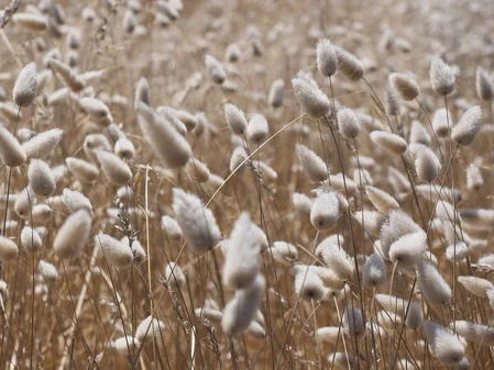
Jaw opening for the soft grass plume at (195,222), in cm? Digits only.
1.5
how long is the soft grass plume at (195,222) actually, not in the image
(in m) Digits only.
0.030
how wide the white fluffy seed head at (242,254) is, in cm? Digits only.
1.4
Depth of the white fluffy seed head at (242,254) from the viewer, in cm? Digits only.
42.7
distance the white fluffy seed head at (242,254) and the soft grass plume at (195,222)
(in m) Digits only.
0.036
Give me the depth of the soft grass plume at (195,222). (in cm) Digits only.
45.6
